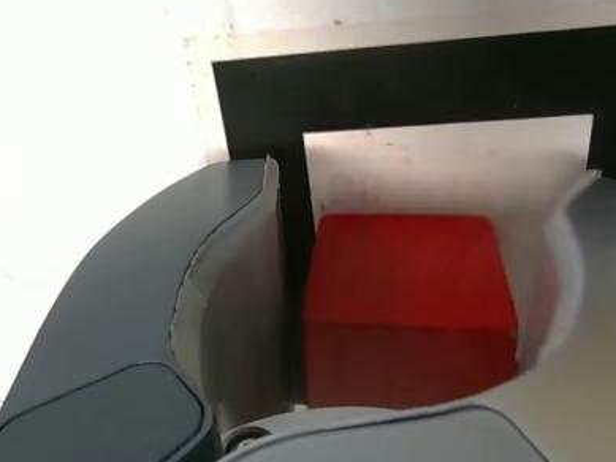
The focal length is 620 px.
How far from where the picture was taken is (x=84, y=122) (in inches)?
5.72

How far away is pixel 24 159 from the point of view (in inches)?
6.01

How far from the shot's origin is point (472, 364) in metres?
0.119

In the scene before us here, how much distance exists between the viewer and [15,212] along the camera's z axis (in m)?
0.162

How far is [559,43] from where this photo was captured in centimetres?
12.5

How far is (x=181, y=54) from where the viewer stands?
13.4 centimetres

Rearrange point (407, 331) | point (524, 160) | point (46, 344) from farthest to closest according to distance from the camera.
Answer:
point (524, 160), point (407, 331), point (46, 344)

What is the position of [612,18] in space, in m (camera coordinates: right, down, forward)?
(0.059, -0.041, 0.122)

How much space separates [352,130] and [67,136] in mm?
69

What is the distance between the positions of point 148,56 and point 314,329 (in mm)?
70

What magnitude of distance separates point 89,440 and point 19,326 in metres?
0.136

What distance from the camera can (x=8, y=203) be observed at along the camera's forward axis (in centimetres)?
16.1

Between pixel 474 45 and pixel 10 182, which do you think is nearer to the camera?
pixel 474 45

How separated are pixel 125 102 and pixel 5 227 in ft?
0.182

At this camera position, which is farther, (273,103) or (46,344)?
(273,103)

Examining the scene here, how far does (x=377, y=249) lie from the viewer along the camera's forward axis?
0.447 feet

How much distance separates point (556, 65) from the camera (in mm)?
127

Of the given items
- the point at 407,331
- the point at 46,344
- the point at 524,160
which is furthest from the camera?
the point at 524,160

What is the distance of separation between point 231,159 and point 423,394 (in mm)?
68

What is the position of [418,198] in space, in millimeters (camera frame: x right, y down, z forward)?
(26, -8, 147)

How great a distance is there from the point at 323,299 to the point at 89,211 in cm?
7.2

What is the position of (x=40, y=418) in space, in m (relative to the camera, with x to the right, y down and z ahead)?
(-0.031, 0.022, 0.069)

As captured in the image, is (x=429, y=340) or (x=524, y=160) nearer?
(x=429, y=340)
